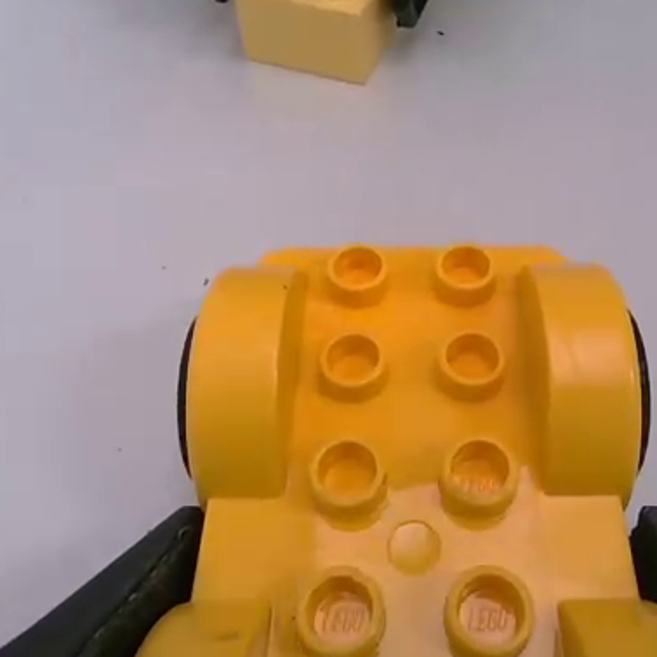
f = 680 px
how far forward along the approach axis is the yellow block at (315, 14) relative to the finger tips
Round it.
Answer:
9 cm
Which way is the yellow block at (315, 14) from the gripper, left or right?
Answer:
left
